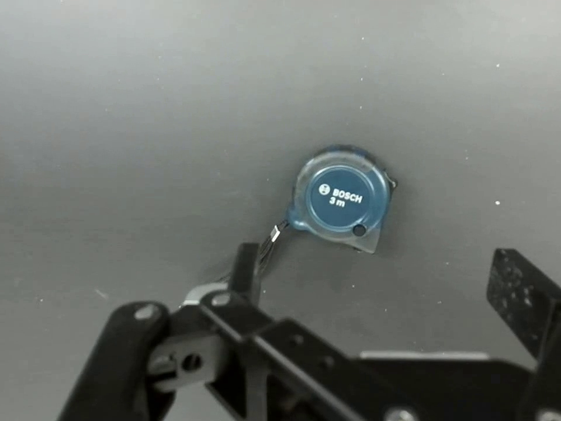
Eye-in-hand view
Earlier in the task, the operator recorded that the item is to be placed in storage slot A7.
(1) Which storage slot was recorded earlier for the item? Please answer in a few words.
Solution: Storage slot A7
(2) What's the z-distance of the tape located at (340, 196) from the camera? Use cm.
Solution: approx. 26cm
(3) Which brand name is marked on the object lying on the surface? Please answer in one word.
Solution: Bosch
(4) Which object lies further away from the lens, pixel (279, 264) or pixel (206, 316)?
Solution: pixel (279, 264)
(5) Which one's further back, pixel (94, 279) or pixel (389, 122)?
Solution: pixel (94, 279)
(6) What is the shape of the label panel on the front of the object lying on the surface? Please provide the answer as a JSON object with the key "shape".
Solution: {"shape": "round"}
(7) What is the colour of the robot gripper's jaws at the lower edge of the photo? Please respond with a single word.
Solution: Black
